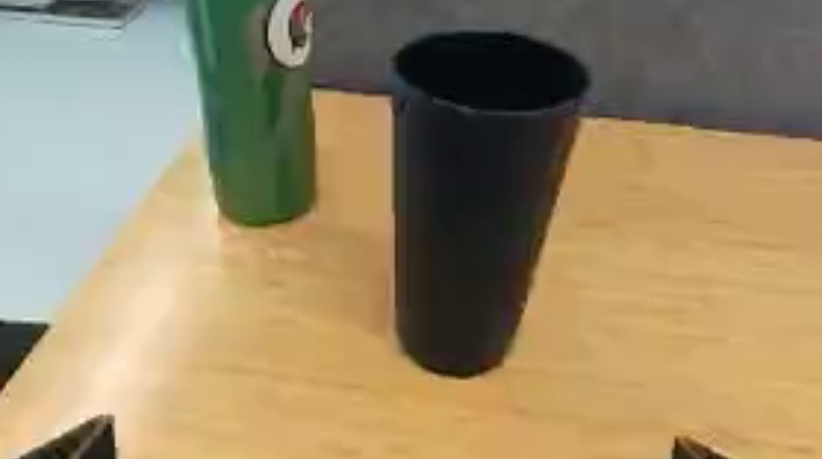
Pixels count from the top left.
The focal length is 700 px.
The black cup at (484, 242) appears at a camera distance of 33.1 cm.
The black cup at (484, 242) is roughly 7.3 cm across.
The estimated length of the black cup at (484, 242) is 17.7 cm.
